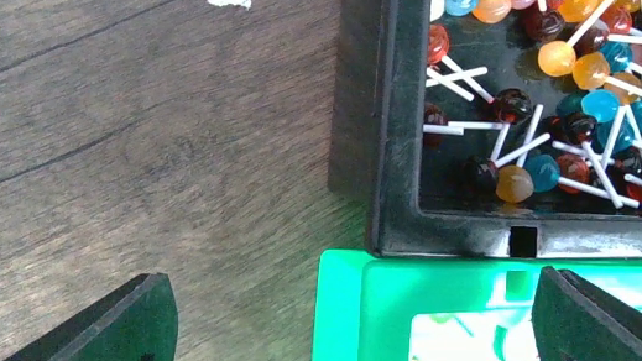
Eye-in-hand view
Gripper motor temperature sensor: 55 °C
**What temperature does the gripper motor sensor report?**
The gripper motor sensor reports 55 °C.

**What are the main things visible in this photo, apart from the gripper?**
Lollipops, a black bin, a green bin, a wooden surface

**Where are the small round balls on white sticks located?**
They are in the black bin.

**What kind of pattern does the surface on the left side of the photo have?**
It has a brownish-grey wood-grain pattern with dark streaks and lines.

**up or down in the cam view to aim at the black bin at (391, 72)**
up

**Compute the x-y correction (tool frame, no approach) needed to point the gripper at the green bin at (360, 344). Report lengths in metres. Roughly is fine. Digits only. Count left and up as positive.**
(+0.00, -0.01)

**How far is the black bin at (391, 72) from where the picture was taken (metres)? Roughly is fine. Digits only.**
0.10

